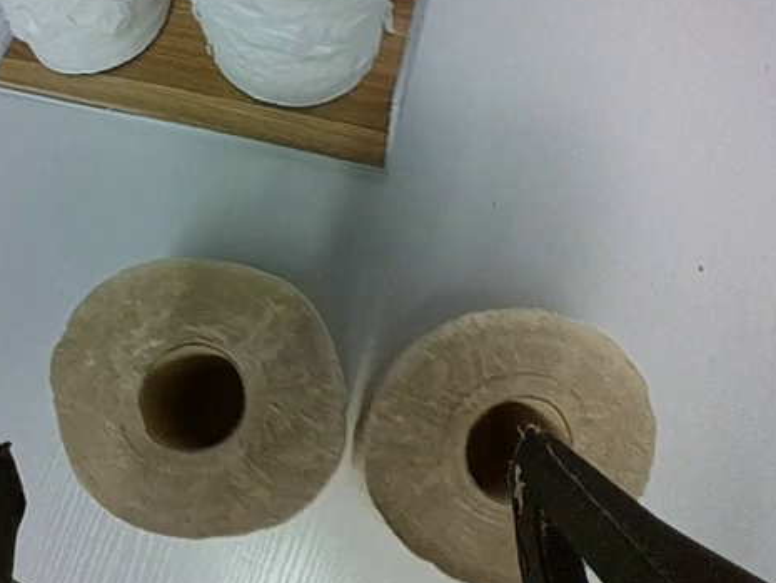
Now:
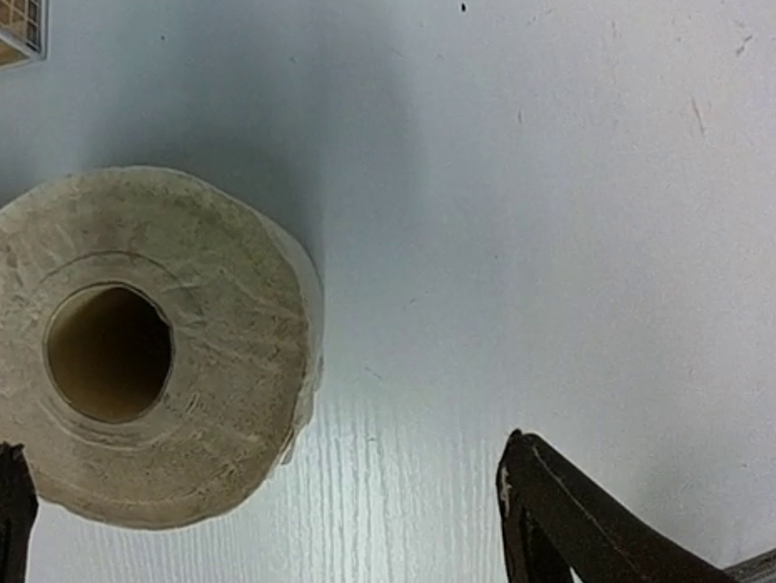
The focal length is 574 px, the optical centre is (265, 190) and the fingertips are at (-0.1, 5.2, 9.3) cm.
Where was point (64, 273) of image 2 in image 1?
[507, 381]
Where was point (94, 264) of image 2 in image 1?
[533, 382]
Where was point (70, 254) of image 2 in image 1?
[516, 368]
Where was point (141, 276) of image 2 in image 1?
[564, 401]
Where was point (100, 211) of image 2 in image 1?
[549, 345]
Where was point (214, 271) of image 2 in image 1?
[610, 411]
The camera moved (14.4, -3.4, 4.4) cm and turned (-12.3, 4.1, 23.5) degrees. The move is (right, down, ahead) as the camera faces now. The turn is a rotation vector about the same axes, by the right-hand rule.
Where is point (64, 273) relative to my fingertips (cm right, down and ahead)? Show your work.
Same point in image 1: (507, 381)
Lens distortion: too large to triangulate
Estimated depth ≈ 15.7 cm
Right of the camera ≈ -5.8 cm
Down from the camera ≈ 2.4 cm
From the fingertips = (right, down, depth) − fingertips = (-5.8, 2.4, 15.7) − (-0.1, 5.2, 9.3) = (-5.7, -2.8, 6.4) cm
Is that point where the fingertips would close? no
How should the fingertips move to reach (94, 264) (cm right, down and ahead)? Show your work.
Same point in image 1: (533, 382)
Lens distortion: too large to triangulate
Estimated depth ≈ 15.6 cm
Right of the camera ≈ -4.8 cm
Down from the camera ≈ 2.1 cm
From the fingertips = (right, down, depth) − fingertips = (-4.8, 2.1, 15.6) − (-0.1, 5.2, 9.3) = (-4.7, -3.1, 6.3) cm
Is that point where the fingertips would close? no
